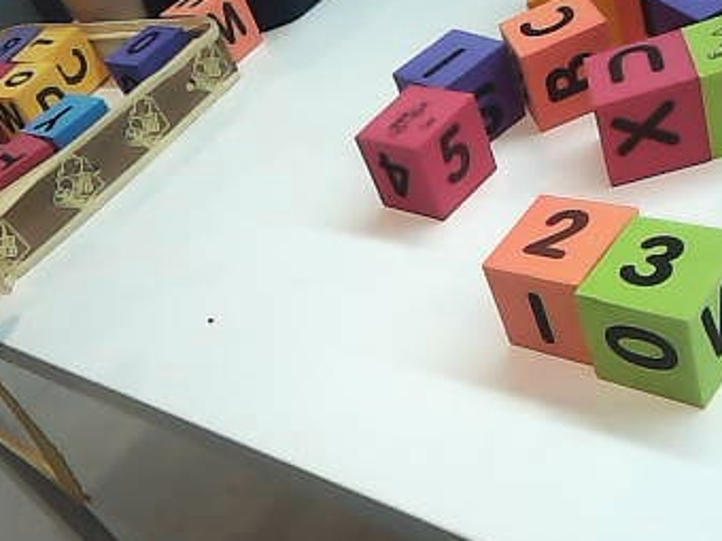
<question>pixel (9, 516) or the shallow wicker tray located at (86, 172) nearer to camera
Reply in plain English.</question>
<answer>In the depth comparison of pixel (9, 516) and the shallow wicker tray located at (86, 172), the closer one is the shallow wicker tray located at (86, 172).</answer>
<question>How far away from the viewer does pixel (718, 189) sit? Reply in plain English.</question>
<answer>Pixel (718, 189) appears at a camera distance of 18.9 inches.</answer>
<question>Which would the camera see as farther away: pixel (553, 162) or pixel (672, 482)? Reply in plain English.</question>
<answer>Of pixel (553, 162) and pixel (672, 482), the one sitting further away is pixel (553, 162).</answer>
